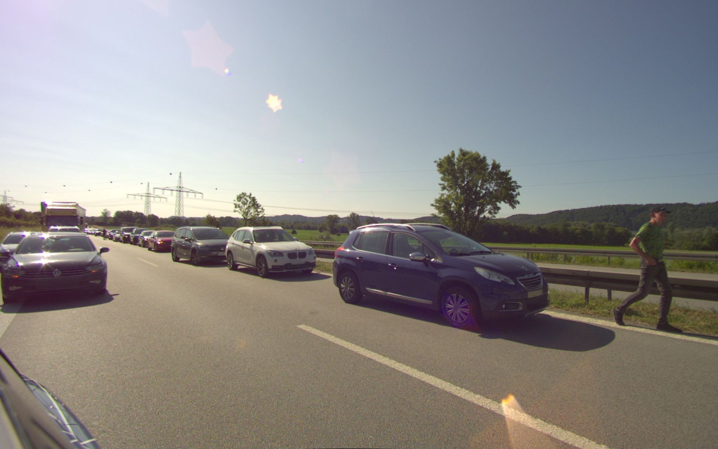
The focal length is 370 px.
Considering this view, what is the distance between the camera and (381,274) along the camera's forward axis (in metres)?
6.67

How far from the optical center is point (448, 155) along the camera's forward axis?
29.4 meters

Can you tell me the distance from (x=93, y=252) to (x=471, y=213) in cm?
2583

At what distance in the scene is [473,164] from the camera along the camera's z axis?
3048cm

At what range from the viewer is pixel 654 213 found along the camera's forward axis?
17.4 feet

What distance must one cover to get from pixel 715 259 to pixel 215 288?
61.5 feet

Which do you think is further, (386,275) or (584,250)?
(584,250)

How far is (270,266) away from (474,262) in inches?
280

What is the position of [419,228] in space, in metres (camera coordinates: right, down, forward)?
(1.15, 0.09, 6.51)

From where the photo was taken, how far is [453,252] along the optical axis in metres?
5.82

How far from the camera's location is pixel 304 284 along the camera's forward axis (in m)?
10.0

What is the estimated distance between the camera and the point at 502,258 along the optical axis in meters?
5.64

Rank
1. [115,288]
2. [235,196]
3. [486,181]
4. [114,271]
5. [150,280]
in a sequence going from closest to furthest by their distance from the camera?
1. [115,288]
2. [150,280]
3. [114,271]
4. [486,181]
5. [235,196]

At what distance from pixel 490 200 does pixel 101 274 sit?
2436 centimetres

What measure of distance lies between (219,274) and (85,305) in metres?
5.02

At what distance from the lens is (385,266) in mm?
6642

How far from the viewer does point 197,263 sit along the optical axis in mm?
15487

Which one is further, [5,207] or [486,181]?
[5,207]

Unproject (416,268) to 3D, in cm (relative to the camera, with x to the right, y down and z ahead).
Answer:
(101, 70, 600)

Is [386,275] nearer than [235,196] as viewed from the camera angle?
Yes

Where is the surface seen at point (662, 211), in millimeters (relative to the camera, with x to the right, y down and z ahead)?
(4355, -165, 5266)

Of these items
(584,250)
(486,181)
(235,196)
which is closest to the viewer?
(584,250)

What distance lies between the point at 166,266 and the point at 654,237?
1594 cm
